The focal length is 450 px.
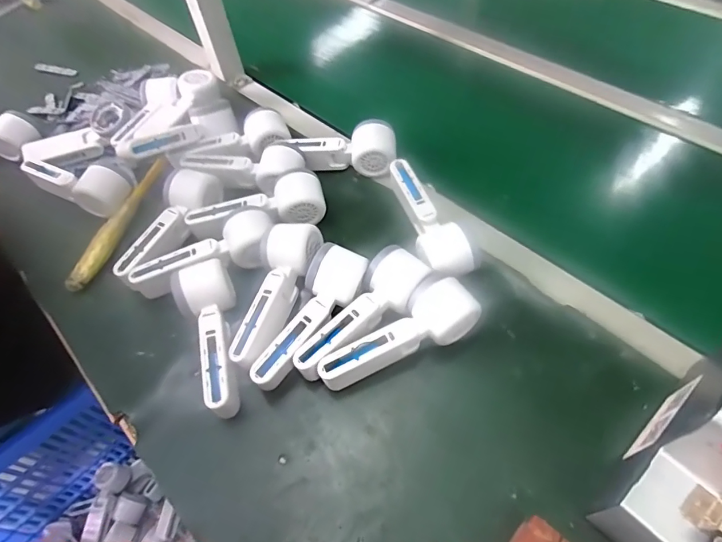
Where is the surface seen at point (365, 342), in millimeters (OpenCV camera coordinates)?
(4, 68, 429)

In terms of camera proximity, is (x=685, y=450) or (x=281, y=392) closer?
(x=685, y=450)

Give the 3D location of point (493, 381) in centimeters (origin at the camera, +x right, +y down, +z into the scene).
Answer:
(12.9, 10.7, 43.6)

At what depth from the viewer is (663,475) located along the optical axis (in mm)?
313

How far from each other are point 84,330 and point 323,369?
28.2cm

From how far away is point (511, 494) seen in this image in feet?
1.245

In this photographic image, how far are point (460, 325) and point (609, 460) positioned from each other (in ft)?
0.553

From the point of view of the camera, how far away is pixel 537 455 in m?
0.396

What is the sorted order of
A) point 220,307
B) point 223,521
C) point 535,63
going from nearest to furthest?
point 223,521, point 220,307, point 535,63

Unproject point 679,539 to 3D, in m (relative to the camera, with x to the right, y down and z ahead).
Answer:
(0.206, 0.174, 0.292)

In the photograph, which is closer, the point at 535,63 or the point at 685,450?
the point at 685,450

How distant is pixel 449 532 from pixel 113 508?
2.699ft

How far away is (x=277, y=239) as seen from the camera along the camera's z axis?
485 millimetres

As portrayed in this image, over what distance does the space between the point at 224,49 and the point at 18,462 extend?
768 millimetres

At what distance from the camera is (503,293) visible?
0.477 m

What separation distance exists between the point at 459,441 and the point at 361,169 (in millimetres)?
349

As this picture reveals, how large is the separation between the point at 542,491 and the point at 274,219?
1.279 feet

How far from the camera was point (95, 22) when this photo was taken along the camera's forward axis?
1.041 meters

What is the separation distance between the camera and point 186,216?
53.8cm

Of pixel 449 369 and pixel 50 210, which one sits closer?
pixel 449 369

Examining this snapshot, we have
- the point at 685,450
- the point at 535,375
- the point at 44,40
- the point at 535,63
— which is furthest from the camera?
the point at 44,40

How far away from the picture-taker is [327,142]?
587mm

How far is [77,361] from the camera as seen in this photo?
1.569ft
